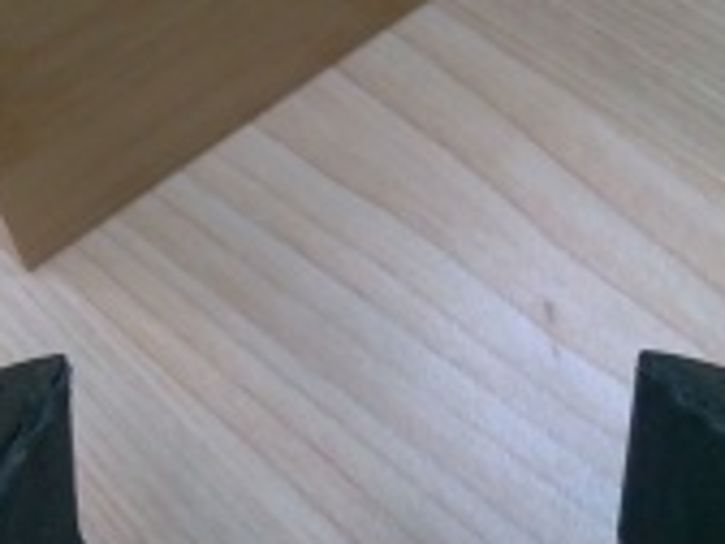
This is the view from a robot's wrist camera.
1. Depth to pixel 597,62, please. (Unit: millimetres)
It's about 175 mm away.
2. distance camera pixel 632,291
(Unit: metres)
It's 0.149 m away.
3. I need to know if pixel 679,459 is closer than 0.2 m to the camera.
yep
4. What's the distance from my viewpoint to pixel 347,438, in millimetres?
I'd say 133 mm.
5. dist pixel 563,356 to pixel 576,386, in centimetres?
0.5 cm or so.
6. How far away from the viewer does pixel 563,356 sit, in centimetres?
The camera is 14.2 cm from pixel 563,356.
